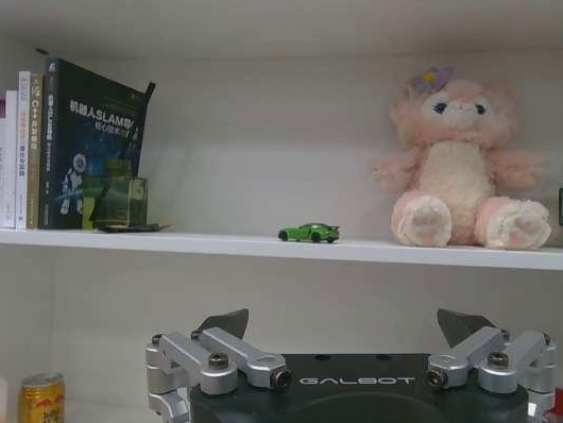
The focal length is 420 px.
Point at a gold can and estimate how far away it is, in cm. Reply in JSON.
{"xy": [40, 405], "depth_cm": 66.9}
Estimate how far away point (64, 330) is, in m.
0.823
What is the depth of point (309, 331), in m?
0.745
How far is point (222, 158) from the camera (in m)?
0.769
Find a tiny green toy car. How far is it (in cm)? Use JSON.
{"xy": [308, 233], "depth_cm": 51.9}
